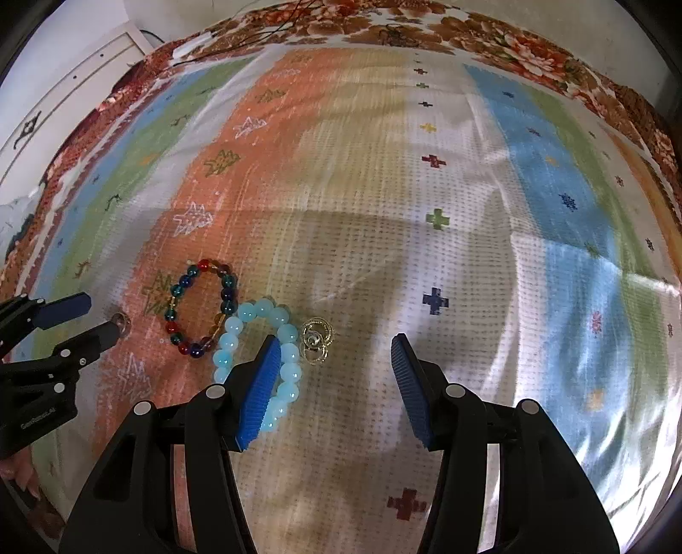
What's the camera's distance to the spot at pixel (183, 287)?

The camera is 16 cm from the spot at pixel (183, 287).

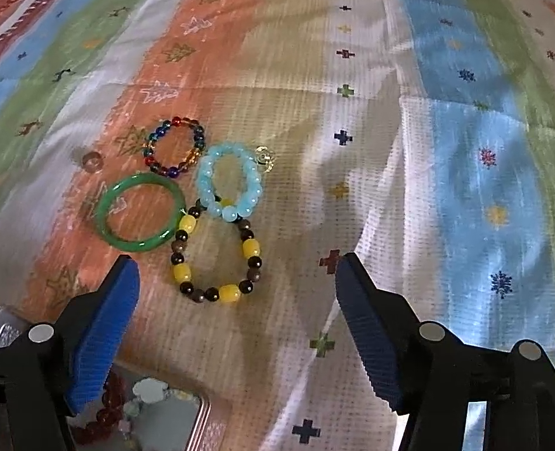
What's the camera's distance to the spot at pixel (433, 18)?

The camera is 39 cm from the spot at pixel (433, 18).

